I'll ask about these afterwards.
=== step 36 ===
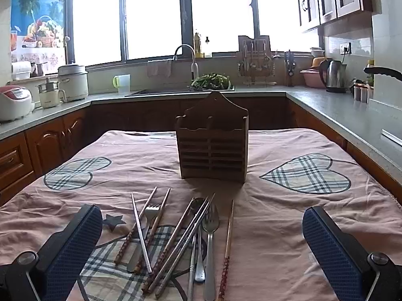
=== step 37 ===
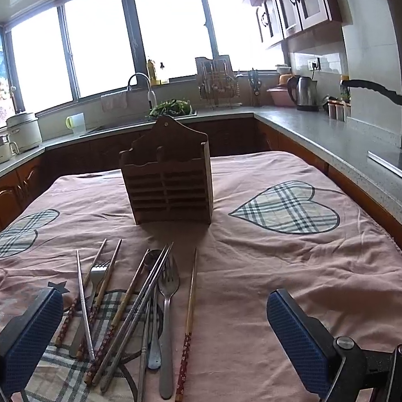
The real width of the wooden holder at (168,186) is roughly 152 millimetres.
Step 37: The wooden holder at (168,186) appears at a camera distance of 422 millimetres.
